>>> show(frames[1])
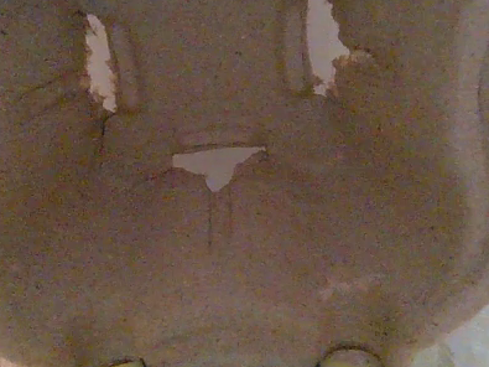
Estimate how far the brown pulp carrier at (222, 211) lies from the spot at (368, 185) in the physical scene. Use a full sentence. The straight-line distance between the spot at (368, 185) and the brown pulp carrier at (222, 211) is 3.5 centimeters.
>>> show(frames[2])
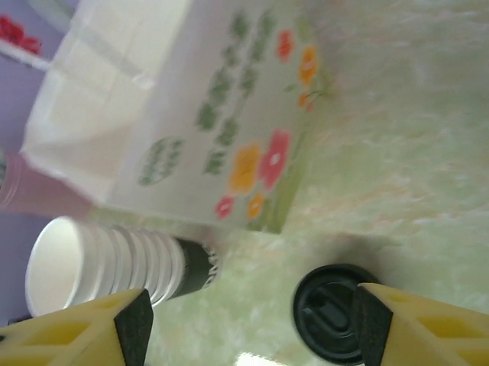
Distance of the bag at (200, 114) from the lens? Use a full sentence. From the lens, the bag at (200, 114) is about 19.7 centimeters away.
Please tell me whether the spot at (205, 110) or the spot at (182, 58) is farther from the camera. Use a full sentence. Checking the spot at (205, 110) against the spot at (182, 58), the farther from the camera turns out to be the spot at (205, 110).
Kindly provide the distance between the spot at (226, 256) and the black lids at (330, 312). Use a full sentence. The distance of the spot at (226, 256) from the black lids at (330, 312) is about 18.3 centimeters.
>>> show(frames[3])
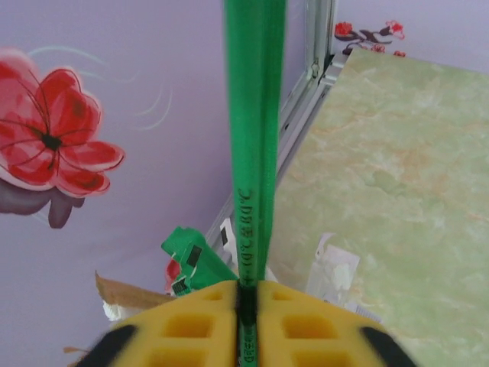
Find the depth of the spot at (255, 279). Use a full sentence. The z-distance from the camera to the spot at (255, 279) is 8.7 centimeters.
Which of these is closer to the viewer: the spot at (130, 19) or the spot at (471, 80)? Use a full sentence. Of the two, the spot at (130, 19) and the spot at (471, 80), the one nearest the camera is the spot at (130, 19).
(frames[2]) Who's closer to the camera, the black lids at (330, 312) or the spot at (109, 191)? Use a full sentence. Of the black lids at (330, 312) and the spot at (109, 191), the camera is closer to the spot at (109, 191).
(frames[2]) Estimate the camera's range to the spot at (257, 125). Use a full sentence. The spot at (257, 125) has a depth from the camera of 26.1 centimeters.
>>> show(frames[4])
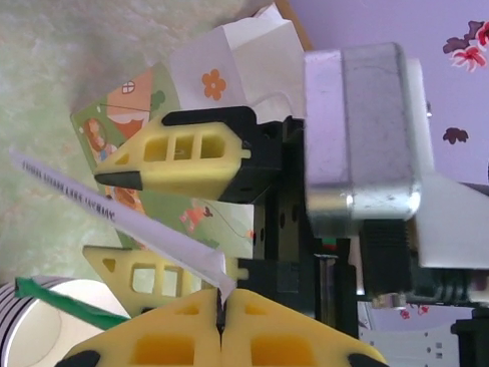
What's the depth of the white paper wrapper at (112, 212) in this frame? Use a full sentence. The z-distance from the camera to the white paper wrapper at (112, 212) is 13.1 centimeters.
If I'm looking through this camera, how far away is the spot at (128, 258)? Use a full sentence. Judging by eye, the spot at (128, 258) is 14.6 centimeters from the camera.
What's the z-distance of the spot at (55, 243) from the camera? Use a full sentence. The estimated depth of the spot at (55, 243) from the camera is 44.0 centimeters.
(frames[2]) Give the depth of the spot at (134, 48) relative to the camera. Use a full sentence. The spot at (134, 48) has a depth from the camera of 22.5 centimeters.
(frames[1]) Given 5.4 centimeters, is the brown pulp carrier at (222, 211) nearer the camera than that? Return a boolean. False
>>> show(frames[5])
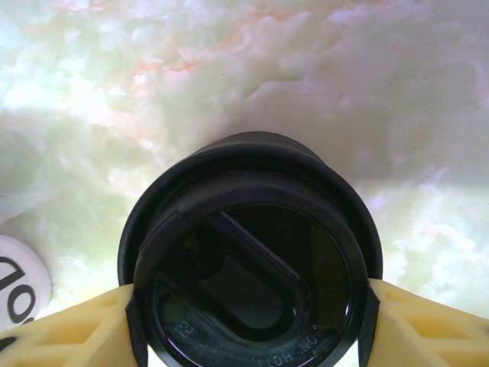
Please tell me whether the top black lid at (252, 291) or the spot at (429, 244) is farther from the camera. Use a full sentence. Out of the top black lid at (252, 291) and the spot at (429, 244), the one further from the camera is the spot at (429, 244).
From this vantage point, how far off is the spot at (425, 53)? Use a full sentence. The range from the camera to the spot at (425, 53) is 12.9 centimeters.
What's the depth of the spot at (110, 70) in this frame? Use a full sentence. From where the picture was taken, the spot at (110, 70) is about 14.8 centimeters away.
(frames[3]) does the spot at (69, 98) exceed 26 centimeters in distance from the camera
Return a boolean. False
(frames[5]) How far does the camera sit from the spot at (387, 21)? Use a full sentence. From the lens, the spot at (387, 21) is about 12.8 centimeters away.
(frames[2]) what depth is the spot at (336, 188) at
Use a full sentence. The range from the camera to the spot at (336, 188) is 36.4 centimeters.
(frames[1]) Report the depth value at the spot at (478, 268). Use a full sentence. The estimated depth of the spot at (478, 268) from the camera is 9.7 centimeters.
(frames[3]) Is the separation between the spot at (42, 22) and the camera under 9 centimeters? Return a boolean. False
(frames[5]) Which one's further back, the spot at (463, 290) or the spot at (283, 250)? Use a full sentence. Of the two, the spot at (463, 290) and the spot at (283, 250), the farther is the spot at (463, 290).
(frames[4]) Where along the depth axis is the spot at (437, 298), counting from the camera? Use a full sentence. The range from the camera to the spot at (437, 298) is 16.8 centimeters.
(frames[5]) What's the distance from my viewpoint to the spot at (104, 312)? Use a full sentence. The camera sees the spot at (104, 312) at a depth of 7.4 centimeters.
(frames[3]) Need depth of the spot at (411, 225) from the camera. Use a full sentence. The spot at (411, 225) appears at a camera distance of 33.5 centimeters.
